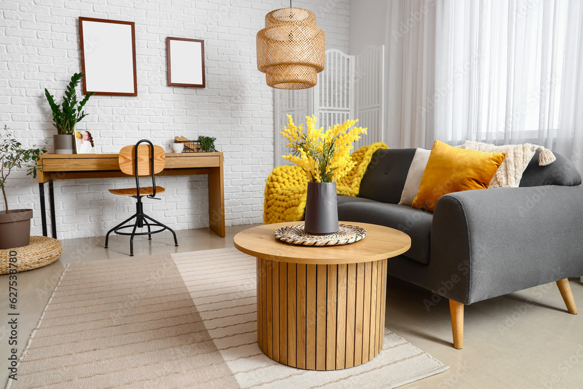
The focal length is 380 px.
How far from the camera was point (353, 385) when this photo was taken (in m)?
1.21

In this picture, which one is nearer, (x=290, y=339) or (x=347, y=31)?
(x=290, y=339)

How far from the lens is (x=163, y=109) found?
12.0 feet

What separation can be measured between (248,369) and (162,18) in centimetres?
338

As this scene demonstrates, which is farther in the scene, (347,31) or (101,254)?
(347,31)

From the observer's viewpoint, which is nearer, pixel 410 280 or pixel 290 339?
pixel 290 339

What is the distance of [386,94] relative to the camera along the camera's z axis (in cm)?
390

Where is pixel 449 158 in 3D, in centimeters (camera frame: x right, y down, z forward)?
(83, -19, 200)

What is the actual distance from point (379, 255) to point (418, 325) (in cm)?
66

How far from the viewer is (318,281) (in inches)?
49.1

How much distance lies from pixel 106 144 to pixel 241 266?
1.92 metres

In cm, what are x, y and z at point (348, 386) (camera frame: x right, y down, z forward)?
(18, 61, 120)

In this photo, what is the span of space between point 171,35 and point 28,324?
2857mm

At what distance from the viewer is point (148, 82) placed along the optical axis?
3.58 meters

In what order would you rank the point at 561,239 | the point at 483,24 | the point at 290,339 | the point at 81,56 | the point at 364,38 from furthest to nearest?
the point at 364,38, the point at 81,56, the point at 483,24, the point at 561,239, the point at 290,339

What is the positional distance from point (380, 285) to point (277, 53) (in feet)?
7.10

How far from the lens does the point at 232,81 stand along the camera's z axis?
3.89m

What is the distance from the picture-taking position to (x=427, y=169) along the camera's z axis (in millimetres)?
2105

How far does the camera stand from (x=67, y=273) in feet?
7.92

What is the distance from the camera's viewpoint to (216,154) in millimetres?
3330

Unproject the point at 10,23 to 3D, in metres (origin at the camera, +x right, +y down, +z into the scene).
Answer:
(-2.34, -1.42, 3.16)

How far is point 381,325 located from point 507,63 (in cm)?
212

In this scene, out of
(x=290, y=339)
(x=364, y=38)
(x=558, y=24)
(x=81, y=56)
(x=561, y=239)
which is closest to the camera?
(x=290, y=339)
